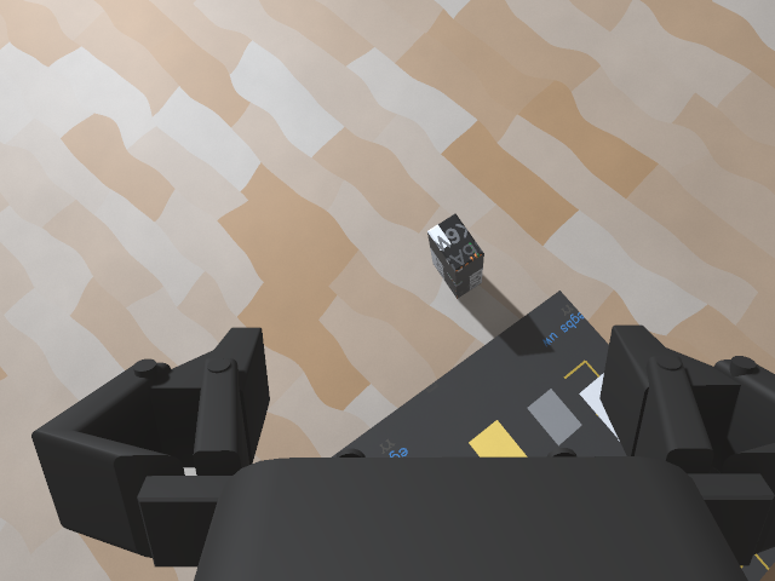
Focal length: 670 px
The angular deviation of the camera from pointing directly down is 15°.
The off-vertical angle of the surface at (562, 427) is 68°.
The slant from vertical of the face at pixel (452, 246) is 90°.
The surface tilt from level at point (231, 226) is 0°.
